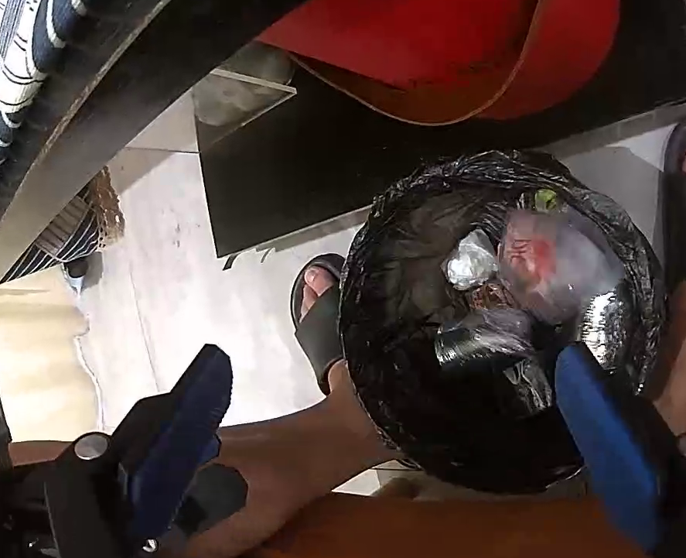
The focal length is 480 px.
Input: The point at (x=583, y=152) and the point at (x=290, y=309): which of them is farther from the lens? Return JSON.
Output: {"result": "point at (x=290, y=309)"}
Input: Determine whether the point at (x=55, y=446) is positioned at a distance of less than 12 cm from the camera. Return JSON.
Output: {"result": false}
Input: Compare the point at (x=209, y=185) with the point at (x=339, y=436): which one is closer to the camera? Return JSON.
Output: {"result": "point at (x=339, y=436)"}
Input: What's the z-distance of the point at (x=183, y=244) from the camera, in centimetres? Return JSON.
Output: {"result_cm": 78.6}
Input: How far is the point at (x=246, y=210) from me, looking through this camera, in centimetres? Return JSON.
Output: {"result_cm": 58.4}
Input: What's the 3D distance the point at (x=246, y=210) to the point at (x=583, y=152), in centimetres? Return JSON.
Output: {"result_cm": 39.7}
